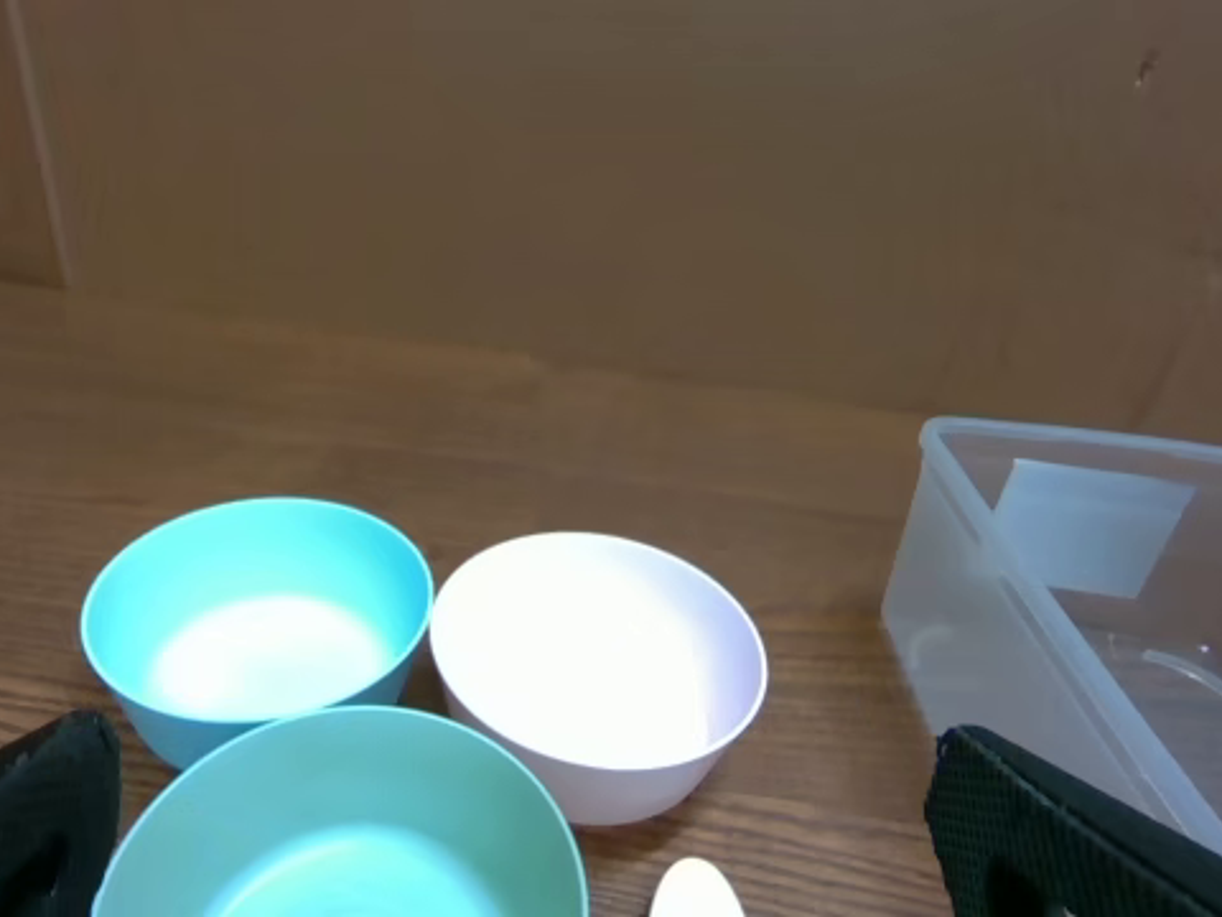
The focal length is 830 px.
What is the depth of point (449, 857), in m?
0.250
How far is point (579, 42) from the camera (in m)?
0.512
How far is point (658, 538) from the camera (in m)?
0.432
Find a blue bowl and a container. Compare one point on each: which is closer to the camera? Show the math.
Blue bowl: pixel (255, 610), depth: about 34.7 cm
Container: pixel (362, 811), depth: about 25.7 cm
Depths: 25.7 < 34.7
Closer to the camera: container
